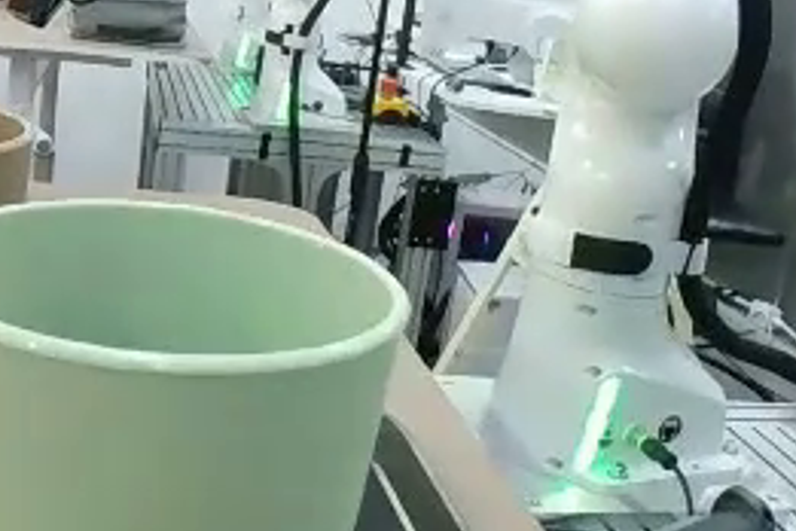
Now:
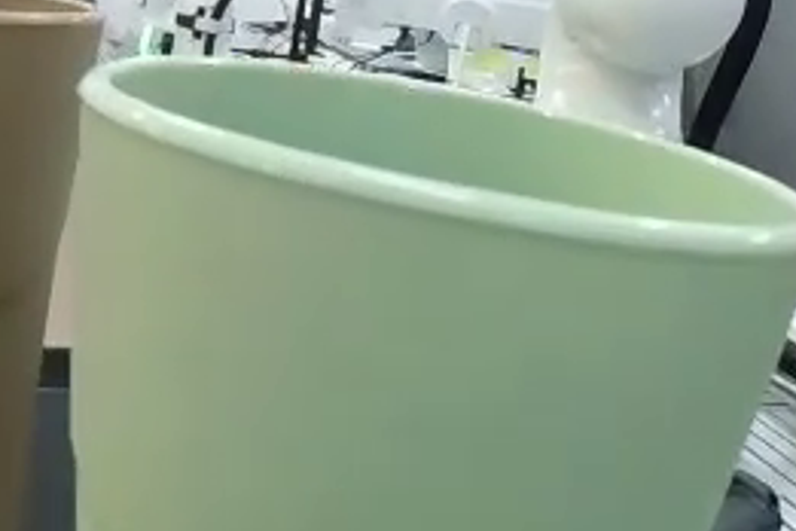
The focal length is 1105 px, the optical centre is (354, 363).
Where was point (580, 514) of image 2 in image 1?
[166, 524]
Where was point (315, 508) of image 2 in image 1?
[11, 511]
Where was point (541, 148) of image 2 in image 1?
[283, 259]
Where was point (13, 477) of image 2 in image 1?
out of view
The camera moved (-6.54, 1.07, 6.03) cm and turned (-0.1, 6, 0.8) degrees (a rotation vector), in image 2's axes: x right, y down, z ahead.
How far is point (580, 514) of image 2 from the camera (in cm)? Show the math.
Same point in image 1: (166, 524)
Lens distortion: small
Without the rotation = (166, 524) rotated by (0.1, -6, -0.8) degrees = (47, 529)
Parallax in x = 47 - 580 = -533 px
Pixels from centre = 47 - 354 = -307 px
Depth = (focal length × move right - pixels from centre × move ahead) / parallax = (1105 × (-6.54) - (-307) × 6.03) / (-533) = (-7226.7 - (-1851.21)) / (-533) = -5375.49 / (-533) = 10.1 cm
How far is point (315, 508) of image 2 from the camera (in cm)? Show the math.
Same point in image 1: (11, 511)
Lens distortion: too large to triangulate
Depth ≈ 9.6 cm
